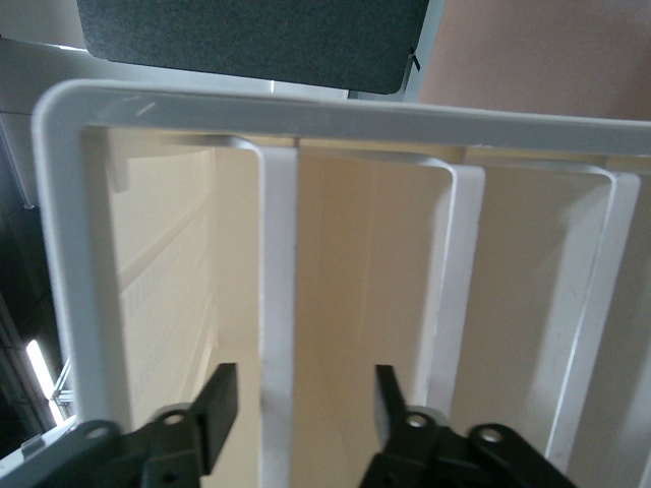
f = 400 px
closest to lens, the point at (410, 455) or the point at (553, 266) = point at (410, 455)
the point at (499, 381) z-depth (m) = 0.217
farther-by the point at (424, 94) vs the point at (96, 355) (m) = 0.437
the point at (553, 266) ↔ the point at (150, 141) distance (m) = 0.190
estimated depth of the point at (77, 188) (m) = 0.119
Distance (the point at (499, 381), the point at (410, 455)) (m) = 0.147
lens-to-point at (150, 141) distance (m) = 0.165
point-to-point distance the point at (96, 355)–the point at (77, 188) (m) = 0.057
